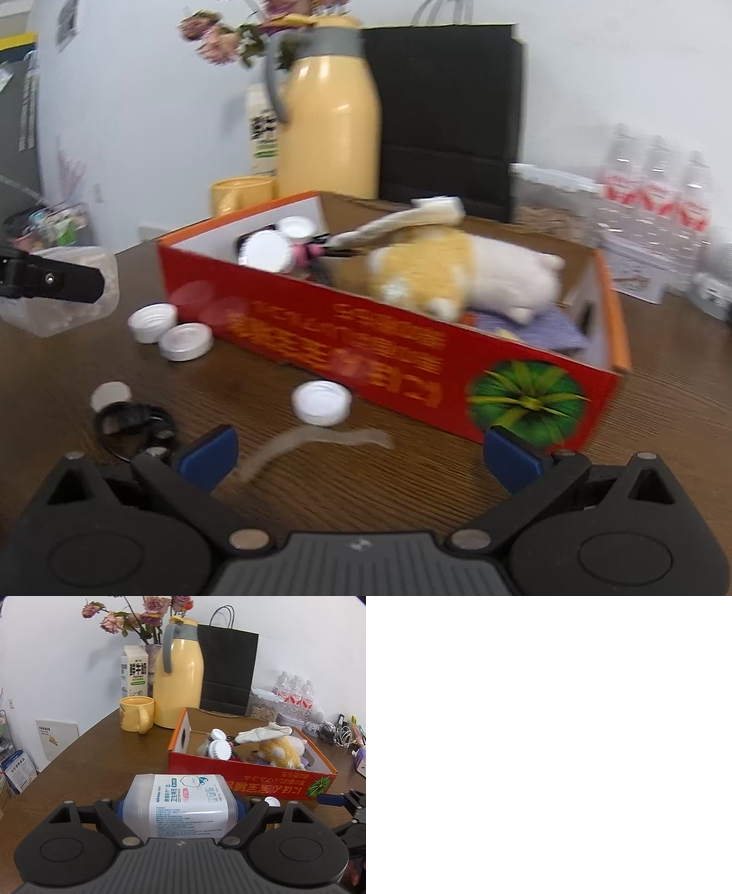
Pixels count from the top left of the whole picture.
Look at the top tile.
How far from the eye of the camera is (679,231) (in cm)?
40.4

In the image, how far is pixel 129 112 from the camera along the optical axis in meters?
1.03

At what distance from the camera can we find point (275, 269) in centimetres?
27.5

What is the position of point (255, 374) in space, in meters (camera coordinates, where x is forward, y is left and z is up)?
(0.241, 0.074, -0.050)

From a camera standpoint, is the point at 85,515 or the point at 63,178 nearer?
the point at 85,515

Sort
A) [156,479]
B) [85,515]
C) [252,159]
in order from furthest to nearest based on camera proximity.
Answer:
1. [252,159]
2. [156,479]
3. [85,515]

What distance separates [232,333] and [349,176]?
0.28m

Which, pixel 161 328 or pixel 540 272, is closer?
pixel 540 272

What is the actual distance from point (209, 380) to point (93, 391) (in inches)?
3.61

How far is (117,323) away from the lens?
0.30 meters

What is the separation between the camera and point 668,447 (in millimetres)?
180

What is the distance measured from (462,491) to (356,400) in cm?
8.5

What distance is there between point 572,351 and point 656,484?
0.628 ft

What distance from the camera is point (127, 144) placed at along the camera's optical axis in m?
1.09

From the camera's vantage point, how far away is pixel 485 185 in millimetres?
487

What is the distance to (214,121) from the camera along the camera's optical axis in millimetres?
850

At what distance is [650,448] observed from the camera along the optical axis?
0.18m

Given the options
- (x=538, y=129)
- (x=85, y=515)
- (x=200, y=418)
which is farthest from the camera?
(x=538, y=129)

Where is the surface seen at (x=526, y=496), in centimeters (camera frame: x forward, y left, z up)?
(6.4, -3.3, -3.9)

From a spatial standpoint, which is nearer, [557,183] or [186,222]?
[557,183]

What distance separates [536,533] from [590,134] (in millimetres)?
609

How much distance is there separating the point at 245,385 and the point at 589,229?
450 millimetres

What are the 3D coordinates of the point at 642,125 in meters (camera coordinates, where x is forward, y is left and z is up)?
(0.419, -0.420, 0.279)
